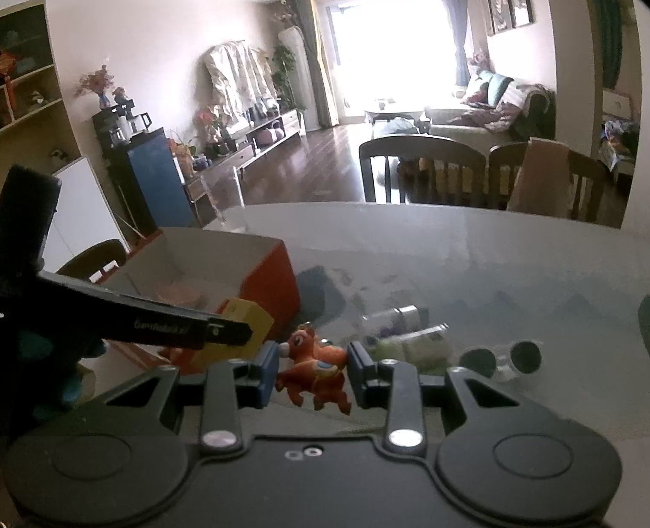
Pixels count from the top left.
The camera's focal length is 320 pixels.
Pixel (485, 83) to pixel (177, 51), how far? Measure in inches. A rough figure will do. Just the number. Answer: 130
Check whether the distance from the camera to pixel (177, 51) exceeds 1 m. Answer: yes
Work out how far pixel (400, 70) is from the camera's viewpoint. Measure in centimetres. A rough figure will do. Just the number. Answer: 408
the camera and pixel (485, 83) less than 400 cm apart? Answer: yes
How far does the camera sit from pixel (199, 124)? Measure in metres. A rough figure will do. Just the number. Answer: 3.01
